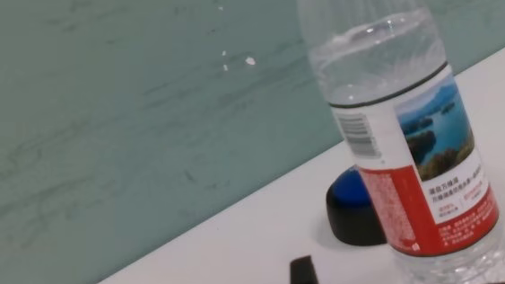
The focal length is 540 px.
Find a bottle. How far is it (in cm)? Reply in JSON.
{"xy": [381, 68], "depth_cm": 24.8}
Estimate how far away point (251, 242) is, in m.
0.460
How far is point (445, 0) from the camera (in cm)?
62.3
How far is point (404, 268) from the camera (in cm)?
30.1
